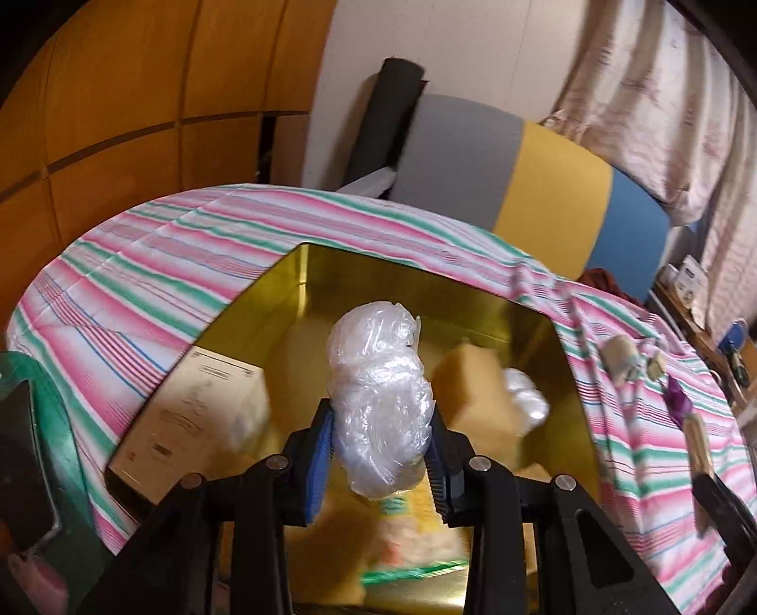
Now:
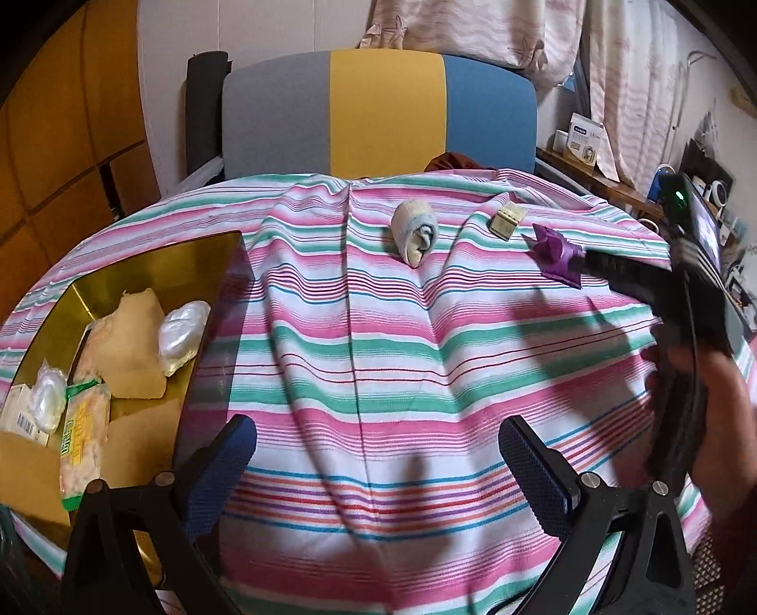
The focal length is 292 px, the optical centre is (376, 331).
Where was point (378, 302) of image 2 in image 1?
[612, 414]
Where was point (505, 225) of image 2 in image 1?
[657, 371]
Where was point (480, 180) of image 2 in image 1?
[637, 318]
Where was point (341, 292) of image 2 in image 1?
[594, 398]
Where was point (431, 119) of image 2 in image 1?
[587, 224]
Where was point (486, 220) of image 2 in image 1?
[646, 361]
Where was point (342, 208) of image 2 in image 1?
[565, 309]
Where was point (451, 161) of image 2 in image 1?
[603, 278]
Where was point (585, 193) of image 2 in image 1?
[681, 338]
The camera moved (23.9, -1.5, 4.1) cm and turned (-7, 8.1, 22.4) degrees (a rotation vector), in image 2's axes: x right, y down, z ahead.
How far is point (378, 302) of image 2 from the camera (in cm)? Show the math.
Match in image 1: (612, 414)
Lens distortion: too large to triangulate
Depth by eye ≈ 23.7 cm
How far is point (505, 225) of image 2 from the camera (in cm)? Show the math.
Match in image 1: (657, 371)
Lens distortion: too large to triangulate
Depth by eye ≈ 32.4 cm
